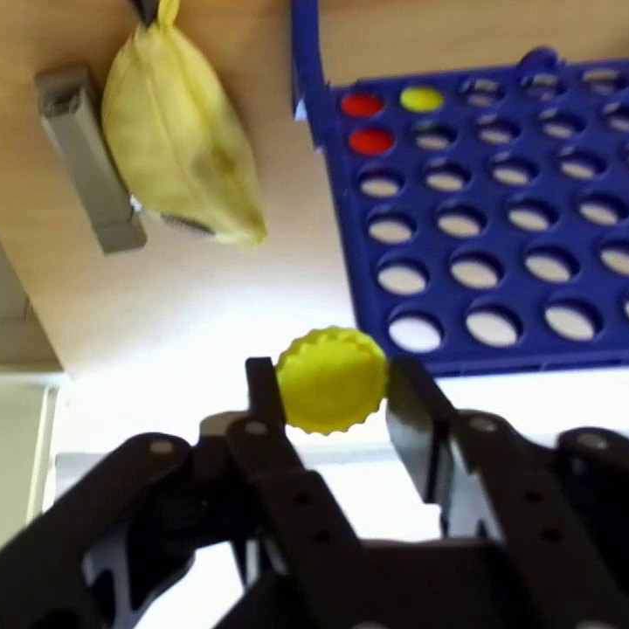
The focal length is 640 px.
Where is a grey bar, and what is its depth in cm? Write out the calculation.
Location: (88, 162)
Opposite edges: (55, 69), (122, 251)
Size in the image = sqrt((122 - 55)^2 + (251 - 69)^2) = 194 px
Physical size ≈ 13.3 cm
Distance = focal length * physical size / size in the image = 640 * 13.3 / 194 = 43.9 cm
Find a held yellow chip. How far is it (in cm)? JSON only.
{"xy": [331, 379], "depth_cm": 17.9}
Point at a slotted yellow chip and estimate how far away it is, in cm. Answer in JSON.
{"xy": [420, 98], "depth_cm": 37.6}
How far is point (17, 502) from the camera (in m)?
0.79
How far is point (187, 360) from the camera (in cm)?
76.2
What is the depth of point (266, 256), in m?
0.60
